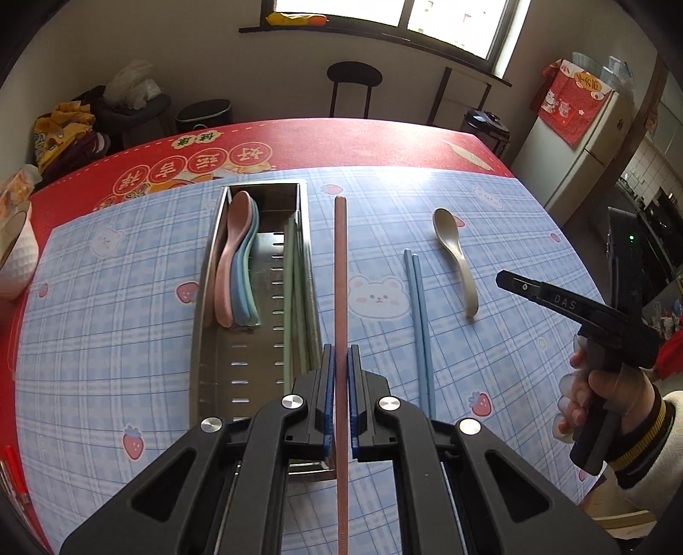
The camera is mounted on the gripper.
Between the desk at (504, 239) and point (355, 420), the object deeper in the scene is the desk at (504, 239).
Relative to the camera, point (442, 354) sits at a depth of 9.2 in.
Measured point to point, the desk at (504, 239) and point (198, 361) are 16.6 in apart.
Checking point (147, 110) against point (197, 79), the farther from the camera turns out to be point (197, 79).
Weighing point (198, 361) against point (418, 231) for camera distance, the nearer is point (198, 361).
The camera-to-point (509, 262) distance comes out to 12.7 in.
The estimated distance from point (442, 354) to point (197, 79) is 49.8 in.
